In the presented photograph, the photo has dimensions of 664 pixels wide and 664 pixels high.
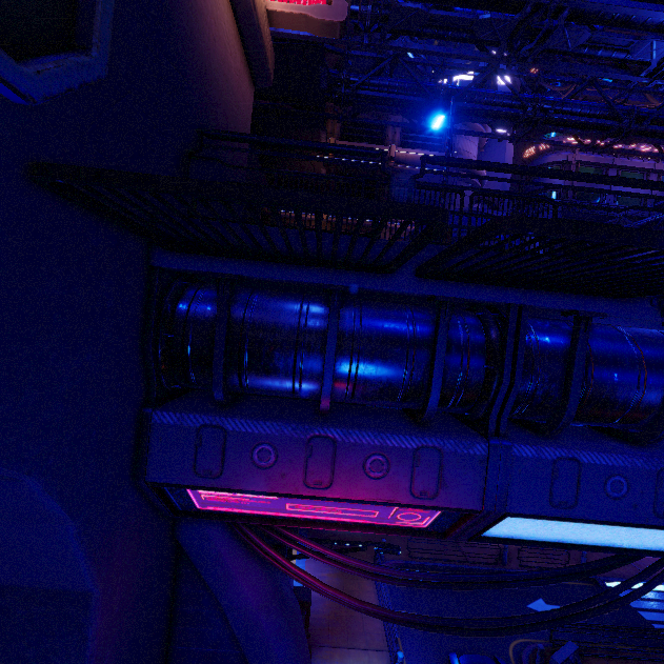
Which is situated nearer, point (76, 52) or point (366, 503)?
point (76, 52)

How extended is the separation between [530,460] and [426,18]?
1266cm

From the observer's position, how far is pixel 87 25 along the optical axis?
2046mm

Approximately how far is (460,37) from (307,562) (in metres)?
22.7

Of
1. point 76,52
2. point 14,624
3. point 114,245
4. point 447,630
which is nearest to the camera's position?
point 76,52

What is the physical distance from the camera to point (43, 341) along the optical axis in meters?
2.86

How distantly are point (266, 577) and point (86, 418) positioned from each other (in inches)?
201

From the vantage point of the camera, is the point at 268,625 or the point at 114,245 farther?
the point at 268,625

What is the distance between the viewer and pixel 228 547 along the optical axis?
630cm

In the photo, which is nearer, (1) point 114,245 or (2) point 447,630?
(1) point 114,245

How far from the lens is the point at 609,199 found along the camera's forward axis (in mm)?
39976

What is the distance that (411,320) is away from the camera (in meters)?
5.02

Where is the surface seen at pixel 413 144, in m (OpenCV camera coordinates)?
(6.83, -15.75, 28.38)

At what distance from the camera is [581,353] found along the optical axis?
185 inches

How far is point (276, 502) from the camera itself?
513 cm

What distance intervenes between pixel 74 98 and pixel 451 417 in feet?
20.9

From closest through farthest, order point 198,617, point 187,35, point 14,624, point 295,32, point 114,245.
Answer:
point 114,245, point 14,624, point 187,35, point 198,617, point 295,32

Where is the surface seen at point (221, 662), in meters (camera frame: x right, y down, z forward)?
(-2.14, 6.40, 6.51)

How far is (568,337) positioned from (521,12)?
10.7m

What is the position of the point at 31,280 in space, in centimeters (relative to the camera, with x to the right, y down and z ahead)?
(-239, -41, 268)

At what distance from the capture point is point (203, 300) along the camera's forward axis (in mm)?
4922

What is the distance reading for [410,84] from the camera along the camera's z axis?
55.8 ft

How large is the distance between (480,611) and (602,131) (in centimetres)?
2487
